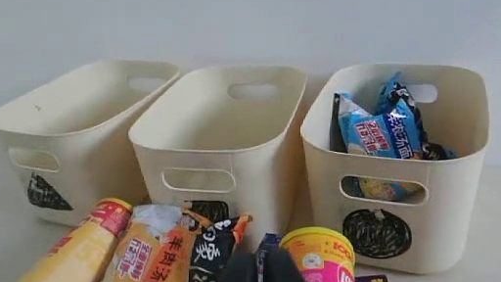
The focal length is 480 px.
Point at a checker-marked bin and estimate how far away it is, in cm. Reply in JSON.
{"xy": [415, 235], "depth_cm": 47.1}
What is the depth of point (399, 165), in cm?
42.9
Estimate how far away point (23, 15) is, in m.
0.790
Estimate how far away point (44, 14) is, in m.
0.776
